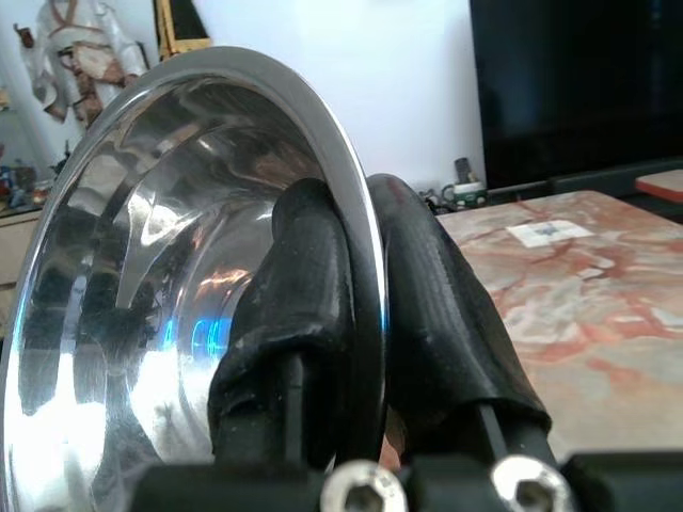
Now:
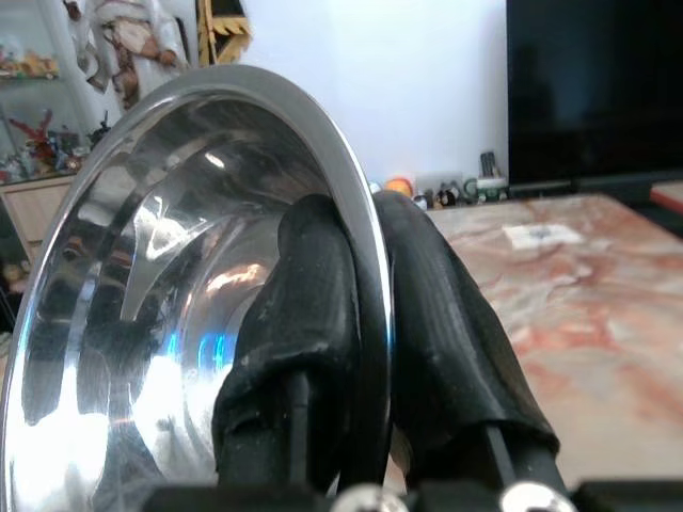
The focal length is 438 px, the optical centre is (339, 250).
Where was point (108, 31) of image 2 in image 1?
[65, 58]
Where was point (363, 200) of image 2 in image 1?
moved
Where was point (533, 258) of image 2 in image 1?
[550, 254]
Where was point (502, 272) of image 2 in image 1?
[524, 271]
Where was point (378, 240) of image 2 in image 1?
moved
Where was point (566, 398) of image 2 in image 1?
[646, 392]
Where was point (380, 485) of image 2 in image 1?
on the gripper
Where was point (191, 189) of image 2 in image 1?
moved
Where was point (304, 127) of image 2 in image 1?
moved
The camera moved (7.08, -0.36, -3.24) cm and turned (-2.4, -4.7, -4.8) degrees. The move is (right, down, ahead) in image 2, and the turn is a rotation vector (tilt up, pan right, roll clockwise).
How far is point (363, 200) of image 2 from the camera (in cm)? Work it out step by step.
In image 1: it moved, so can't triangulate
Estimated depth ≈ 6.9 cm
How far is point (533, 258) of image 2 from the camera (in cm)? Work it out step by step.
In image 1: (550, 254)
Lens distortion: small
Corrected for the turn = (550, 254) rotated by (2.4, 4.7, 4.8) degrees = (596, 255)
Parallax in x = 596 − 533 = 63 px
Pixels from centre = 596 − 339 = 257 px
Depth = (focal length × move right − pixels from centre × move ahead) ÷ parallax = (438 × 7.08 − 257 × (-3.24)) ÷ 63 = (3101.04 − (-832.68)) ÷ 63 = 3933.72 ÷ 63 = 62.4 cm
